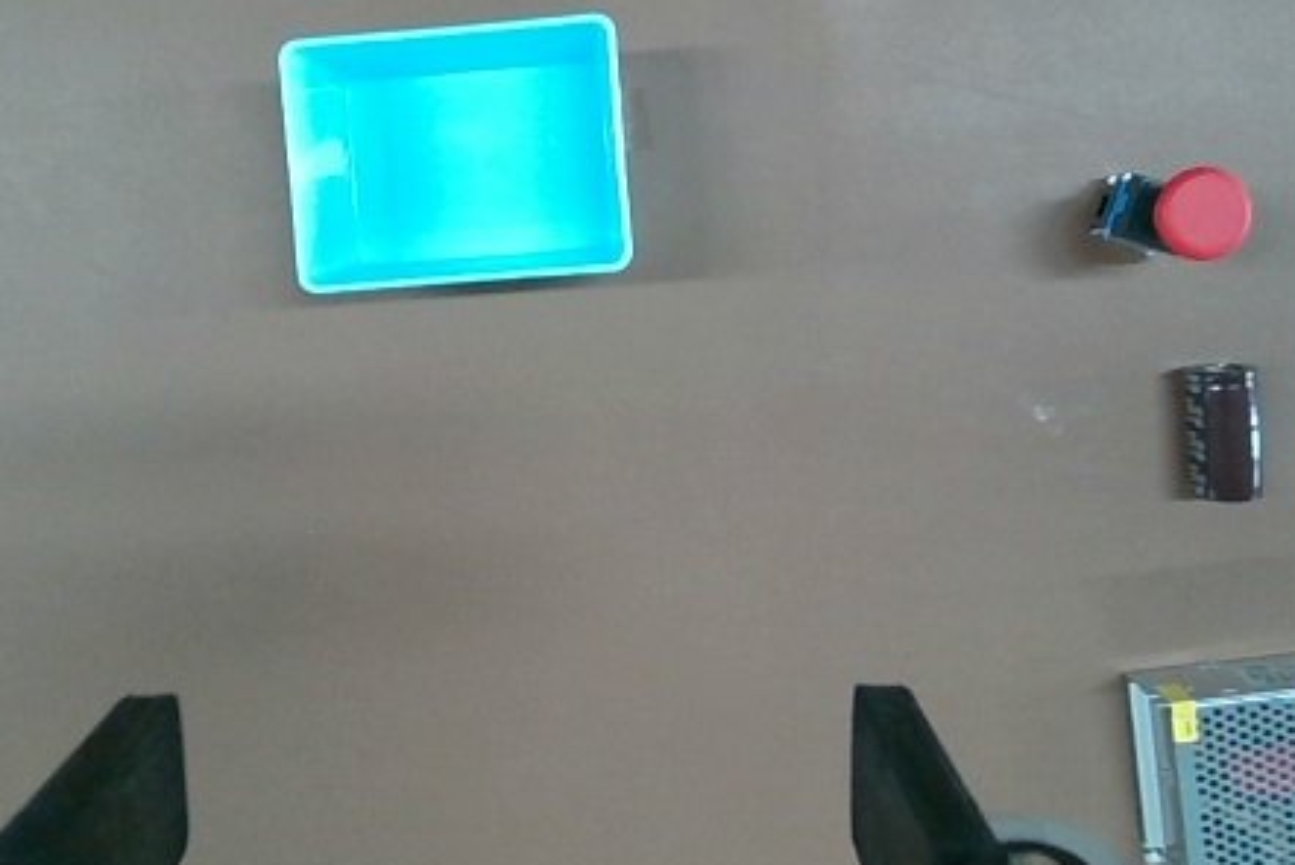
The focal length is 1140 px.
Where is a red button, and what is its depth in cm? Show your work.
Location: (1202, 215)
Endpoints: (1155, 214), (1249, 214)
Apparent size = 1249 - 1155 = 94 px
Real size ≈ 3.7 cm
Distance from the camera = focal length · real size / apparent size = 1140 · 3.7 / 94 = 44.9 cm
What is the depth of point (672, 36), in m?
0.544
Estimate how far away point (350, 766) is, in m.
0.571
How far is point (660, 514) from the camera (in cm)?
55.7
